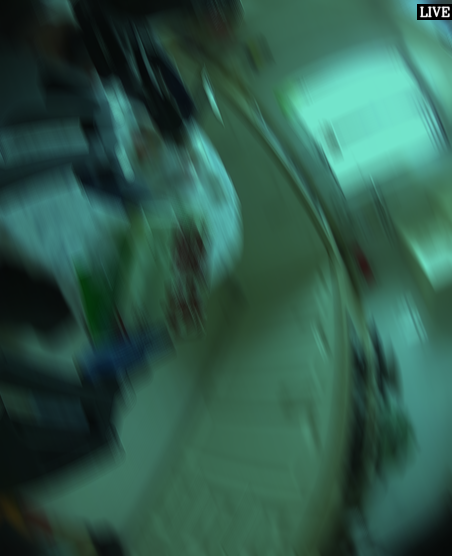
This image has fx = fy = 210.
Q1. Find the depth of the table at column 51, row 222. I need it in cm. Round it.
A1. From where the picture was taken, the table at column 51, row 222 is about 16 cm away.

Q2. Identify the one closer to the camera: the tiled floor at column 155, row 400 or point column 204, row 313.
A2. Looking at the tiled floor at column 155, row 400 and point column 204, row 313, the camera sits closer to the tiled floor at column 155, row 400.

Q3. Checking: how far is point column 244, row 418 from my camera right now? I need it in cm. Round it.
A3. Point column 244, row 418 sits 68 cm from the camera.

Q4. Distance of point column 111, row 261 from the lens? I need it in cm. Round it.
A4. The photo places point column 111, row 261 at a depth of 8 cm.

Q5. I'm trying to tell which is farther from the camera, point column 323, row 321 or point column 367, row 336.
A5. Of the pair point column 323, row 321 and point column 367, row 336, the one farther out is point column 367, row 336.

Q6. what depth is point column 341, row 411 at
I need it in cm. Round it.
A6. The depth of point column 341, row 411 is 48 cm.

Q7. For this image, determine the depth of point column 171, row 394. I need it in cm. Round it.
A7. Judging by eye, point column 171, row 394 is 86 cm from the camera.

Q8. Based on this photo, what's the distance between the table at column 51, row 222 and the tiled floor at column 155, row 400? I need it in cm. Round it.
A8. The segment joining the table at column 51, row 222 and the tiled floor at column 155, row 400 has a length of 88 cm.

